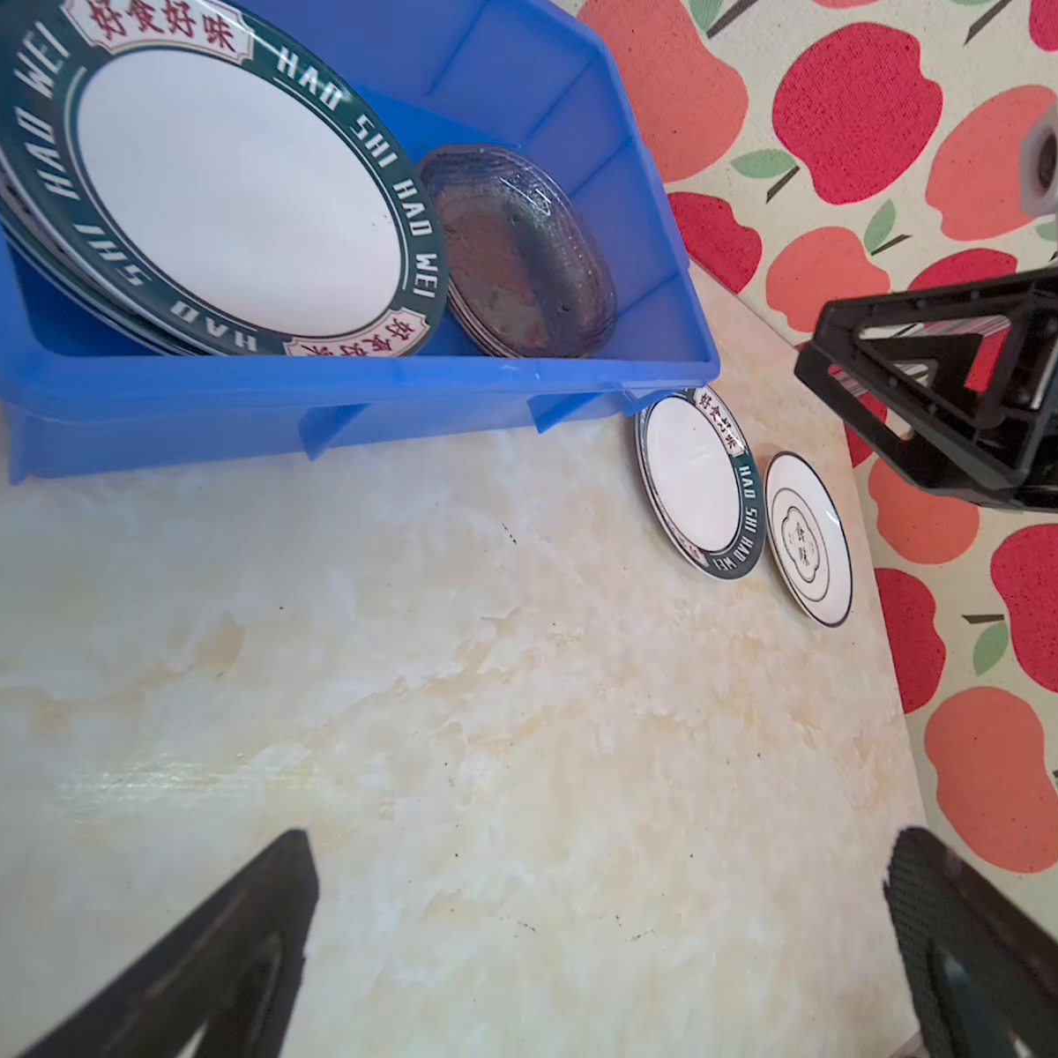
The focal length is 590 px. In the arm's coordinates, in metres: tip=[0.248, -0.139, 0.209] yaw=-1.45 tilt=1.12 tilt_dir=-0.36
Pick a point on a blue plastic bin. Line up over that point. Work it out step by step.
Blue plastic bin: pixel (468, 71)
Spot straight below the gripper: (230, 846)
Gap right in the picture ≈ 0.023 m
Gap up in the picture ≈ 0.420 m
Picture right, in the arm's axes = (cos(yaw), sin(yaw)) = (cos(-1.45), sin(-1.45)) = (0.121, -0.993)
Picture up, in the arm's axes = (-sin(yaw), cos(yaw)) = (0.993, 0.121)
Move = gap right × picture right + gap up × picture up = 0.023 × (0.121, -0.993) + 0.420 × (0.993, 0.121) = (0.420, 0.028) m
Goal = tip + move = (0.248, -0.139) + (0.420, 0.028) = (0.668, -0.111) m
Length of the move = √(0.420² + 0.028²) = 0.421 m
Lined up before the move (within 0.02 m)? 0.421 ≥ 0.02, so no
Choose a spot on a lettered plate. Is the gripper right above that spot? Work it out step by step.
Lettered plate: pixel (203, 167)
Spot straight below the gripper: (230, 846)
Gap right in the picture ≈ -0.081 m
Gap up in the picture ≈ 0.258 m
Picture right, in the arm's axes = (cos(yaw), sin(yaw)) = (cos(-1.45), sin(-1.45)) = (0.121, -0.993)
Picture up, in the arm's axes = (-sin(yaw), cos(yaw)) = (0.993, 0.121)
Move = gap right × picture right + gap up × picture up = -0.081 × (0.121, -0.993) + 0.258 × (0.993, 0.121) = (0.246, 0.112) m
Goal = tip + move = (0.248, -0.139) + (0.246, 0.112) = (0.494, -0.027) m
Length of the move = √(0.246² + 0.112²) = 0.270 m
Lined up (within 0.02 m)? 0.270 ≥ 0.02, so no
